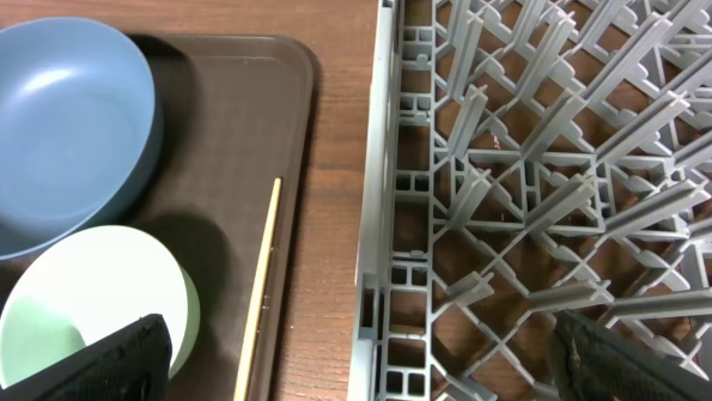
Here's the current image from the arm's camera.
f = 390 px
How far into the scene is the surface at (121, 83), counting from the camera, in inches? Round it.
13
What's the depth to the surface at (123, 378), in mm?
79
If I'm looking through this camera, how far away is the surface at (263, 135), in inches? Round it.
13
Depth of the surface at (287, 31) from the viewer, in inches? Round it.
14
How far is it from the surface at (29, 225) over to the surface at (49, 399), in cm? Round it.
32
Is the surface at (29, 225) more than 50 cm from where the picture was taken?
no
